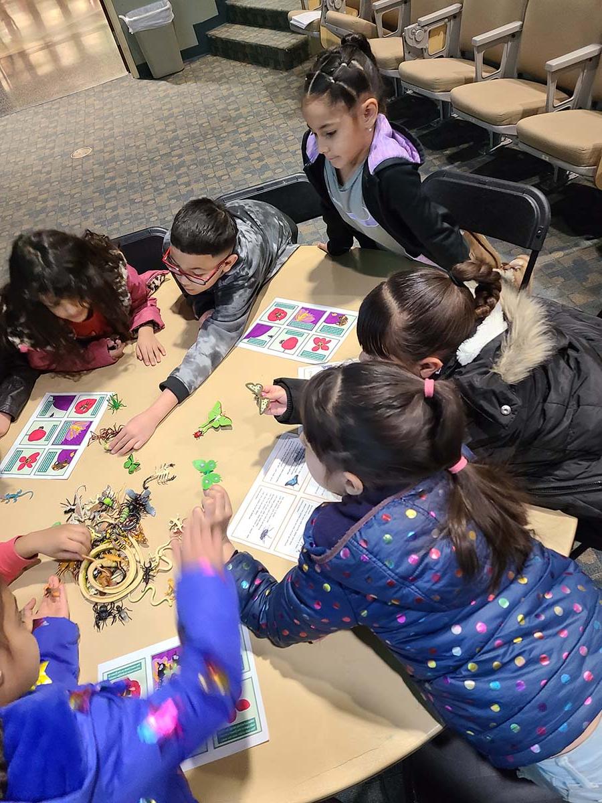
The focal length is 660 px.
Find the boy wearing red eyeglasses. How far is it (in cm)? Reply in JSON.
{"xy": [214, 290], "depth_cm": 155.3}
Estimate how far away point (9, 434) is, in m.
1.464
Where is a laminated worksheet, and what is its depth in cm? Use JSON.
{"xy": [160, 672], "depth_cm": 101.8}
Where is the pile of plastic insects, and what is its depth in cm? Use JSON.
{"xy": [119, 550], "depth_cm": 117.9}
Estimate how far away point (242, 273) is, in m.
1.546
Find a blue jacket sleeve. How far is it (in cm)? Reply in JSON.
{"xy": [289, 601], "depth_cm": 96.8}
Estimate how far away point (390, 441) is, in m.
0.874
